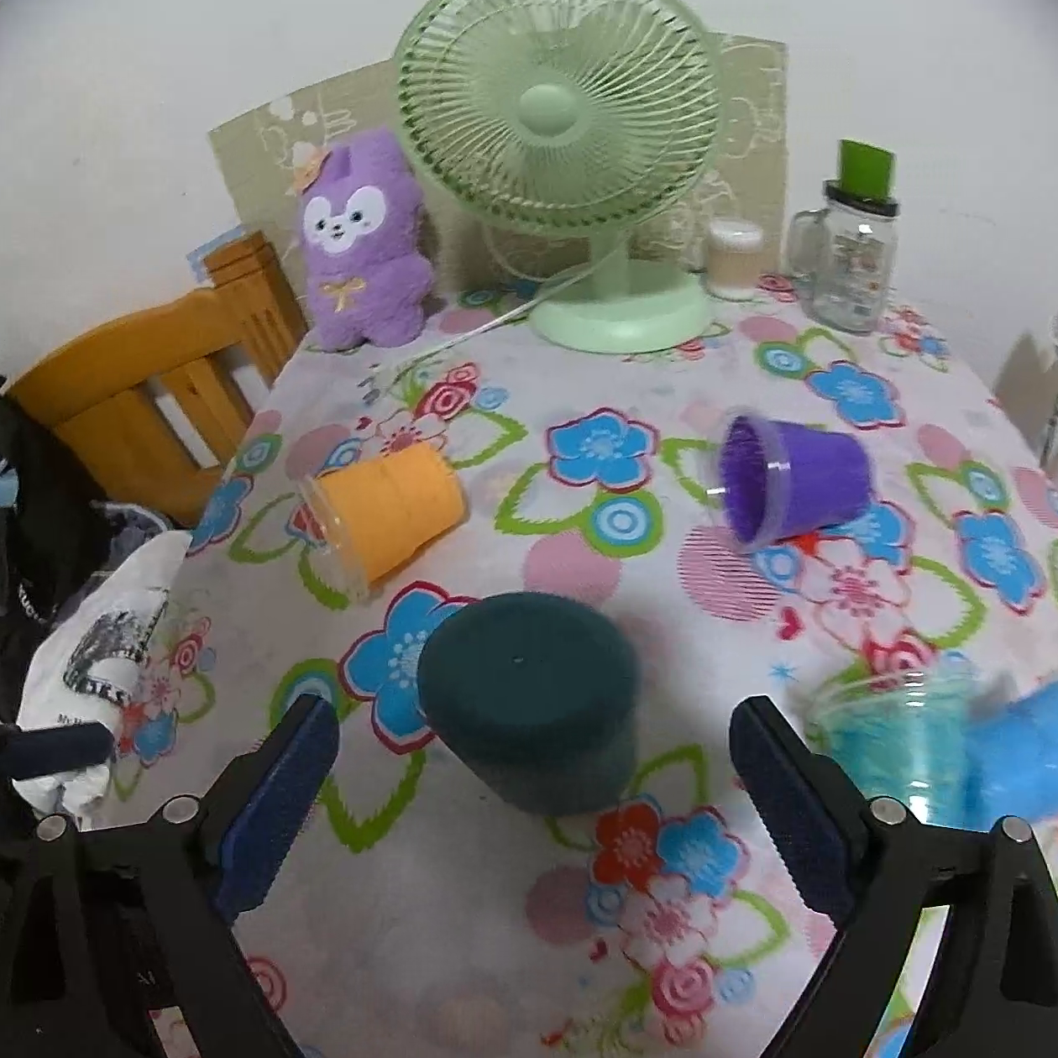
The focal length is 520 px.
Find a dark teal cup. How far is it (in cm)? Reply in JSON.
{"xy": [533, 699], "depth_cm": 13.1}
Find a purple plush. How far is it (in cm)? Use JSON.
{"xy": [365, 237], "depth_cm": 39.0}
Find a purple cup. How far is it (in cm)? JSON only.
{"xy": [793, 480], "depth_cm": 22.2}
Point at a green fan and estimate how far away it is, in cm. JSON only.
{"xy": [563, 153], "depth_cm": 24.3}
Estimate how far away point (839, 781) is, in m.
0.074
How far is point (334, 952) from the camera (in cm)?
17.7
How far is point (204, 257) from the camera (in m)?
0.455
